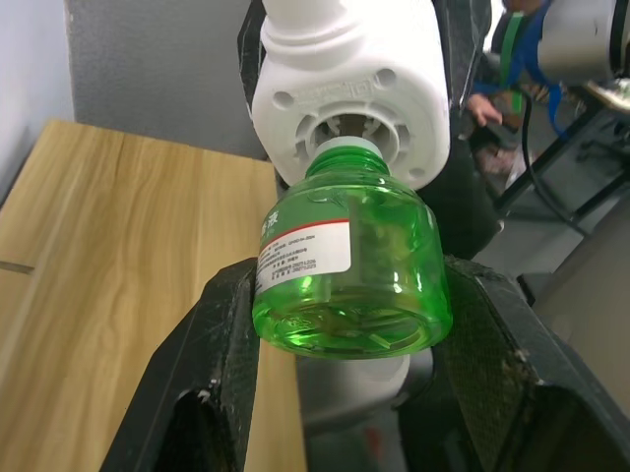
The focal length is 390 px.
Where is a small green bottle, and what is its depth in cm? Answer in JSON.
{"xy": [350, 280], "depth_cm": 7.1}
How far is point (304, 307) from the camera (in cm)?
7.3
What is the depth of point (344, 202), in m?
0.078
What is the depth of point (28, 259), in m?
0.356
